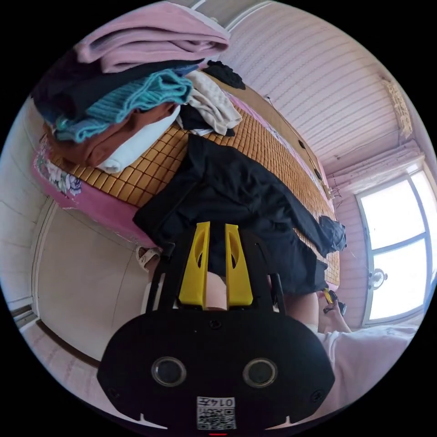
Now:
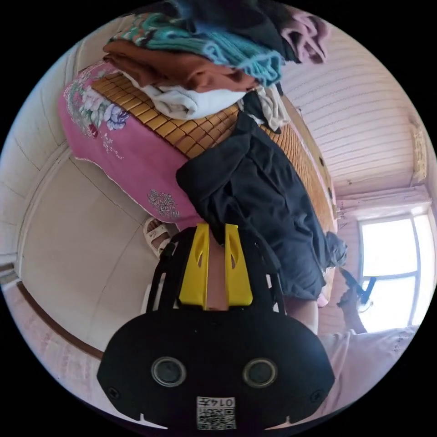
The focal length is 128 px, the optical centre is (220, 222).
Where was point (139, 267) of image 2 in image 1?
[140, 289]
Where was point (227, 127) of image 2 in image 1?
[169, 156]
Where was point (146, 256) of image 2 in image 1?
[142, 279]
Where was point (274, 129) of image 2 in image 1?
[224, 133]
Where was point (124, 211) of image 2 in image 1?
[116, 244]
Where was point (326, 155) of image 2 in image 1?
[307, 136]
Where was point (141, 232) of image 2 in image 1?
[135, 258]
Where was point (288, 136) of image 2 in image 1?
[250, 132]
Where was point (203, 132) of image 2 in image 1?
[140, 173]
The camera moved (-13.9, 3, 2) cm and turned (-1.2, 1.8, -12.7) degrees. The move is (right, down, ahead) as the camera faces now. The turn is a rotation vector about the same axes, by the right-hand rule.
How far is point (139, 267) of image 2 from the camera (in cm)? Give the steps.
In image 1: (140, 289)
Lens distortion: too large to triangulate
Depth ≈ 60.6 cm
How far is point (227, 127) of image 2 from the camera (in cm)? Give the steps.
In image 1: (169, 156)
Lens distortion: too large to triangulate
Depth ≈ 29.2 cm
